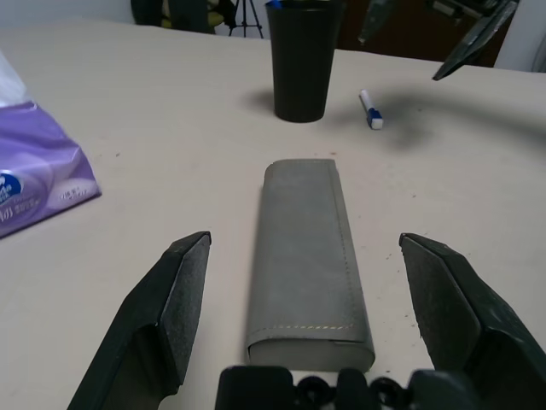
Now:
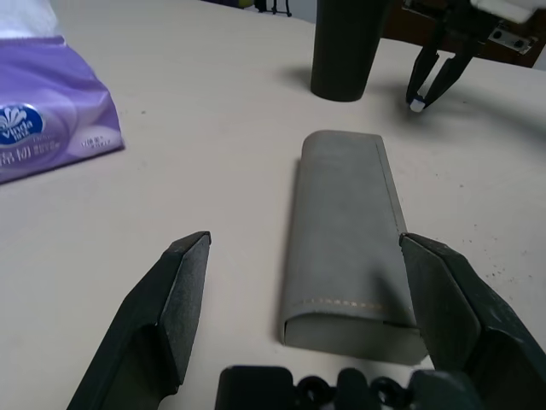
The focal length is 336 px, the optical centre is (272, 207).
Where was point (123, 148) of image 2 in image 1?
[99, 194]
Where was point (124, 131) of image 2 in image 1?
[99, 179]
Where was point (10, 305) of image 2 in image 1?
[5, 361]
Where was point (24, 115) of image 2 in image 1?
[3, 180]
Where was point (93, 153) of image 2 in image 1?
[71, 204]
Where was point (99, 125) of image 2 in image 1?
[74, 178]
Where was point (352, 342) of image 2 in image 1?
[311, 360]
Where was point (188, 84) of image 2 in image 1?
[159, 121]
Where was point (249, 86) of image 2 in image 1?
[217, 116]
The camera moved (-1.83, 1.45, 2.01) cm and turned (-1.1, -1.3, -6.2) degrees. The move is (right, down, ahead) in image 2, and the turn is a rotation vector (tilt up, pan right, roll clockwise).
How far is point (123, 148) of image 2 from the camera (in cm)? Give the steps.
Match in image 1: (99, 194)
Lens distortion: small
With the camera's turn undone = (99, 194) rotated by (1.1, 1.3, 6.2) degrees = (111, 170)
Disparity in y = 170 - 148 = 22 px
Pixels from centre = 170 - 207 = -37 px
Depth = (focal length · move down - pixels from centre · move ahead) / disparity = (336 · 1.45 - (-37) · 2.01) / 22 = (487.2 - (-74.37)) / 22 = 561.57 / 22 = 25.5 cm
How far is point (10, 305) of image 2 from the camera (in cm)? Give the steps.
Match in image 1: (5, 361)
Lens distortion: small
With the camera's turn undone = (5, 361) rotated by (1.1, 1.3, 6.2) degrees = (5, 322)
Disparity in y = 322 - 305 = 17 px
Pixels from centre = 322 - 207 = 115 px
Depth = (focal length · move down - pixels from centre · move ahead) / disparity = (336 · 1.45 - 115 · 2.01) / 17 = (487.2 - 231.15) / 17 = 256.05 / 17 = 15.1 cm
